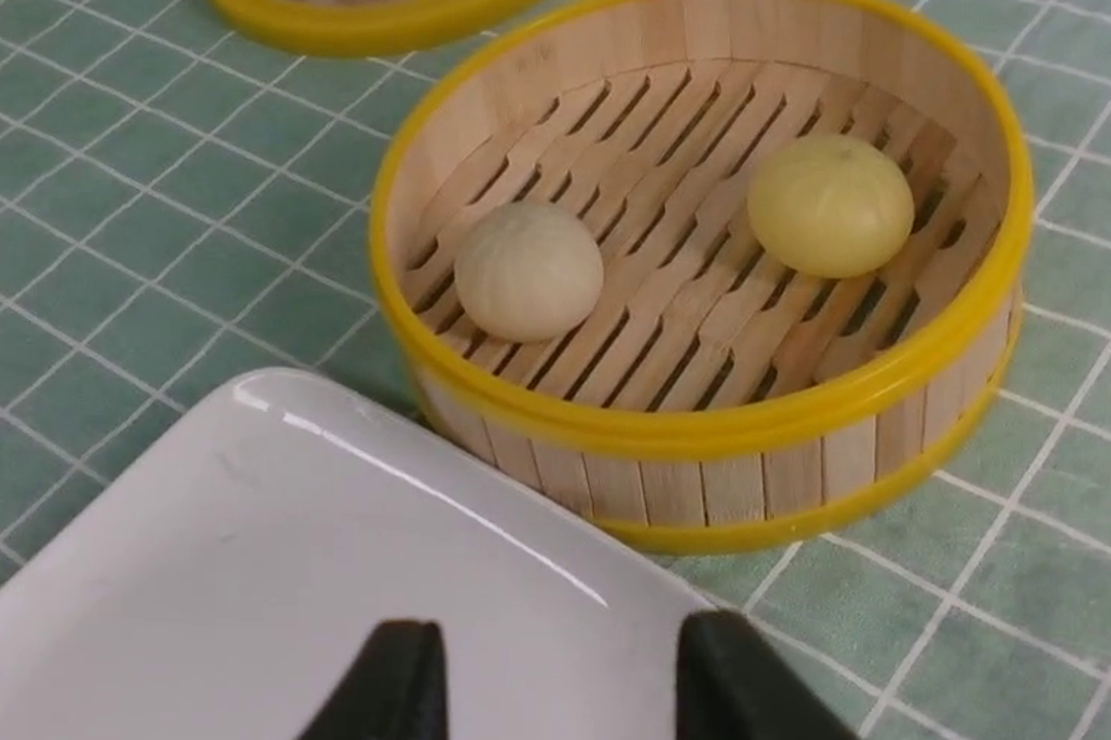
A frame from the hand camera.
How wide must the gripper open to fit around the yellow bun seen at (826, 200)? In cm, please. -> Close to 5.5cm.
